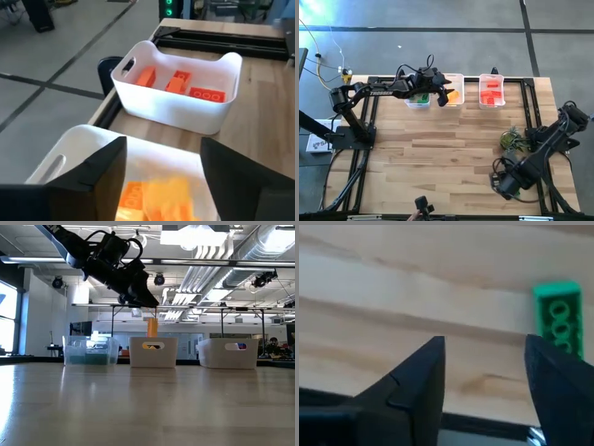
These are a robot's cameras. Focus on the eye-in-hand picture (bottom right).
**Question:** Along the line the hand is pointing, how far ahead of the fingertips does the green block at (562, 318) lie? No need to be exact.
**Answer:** 10 cm

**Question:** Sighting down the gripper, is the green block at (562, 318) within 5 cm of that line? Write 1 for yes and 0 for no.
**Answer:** 0

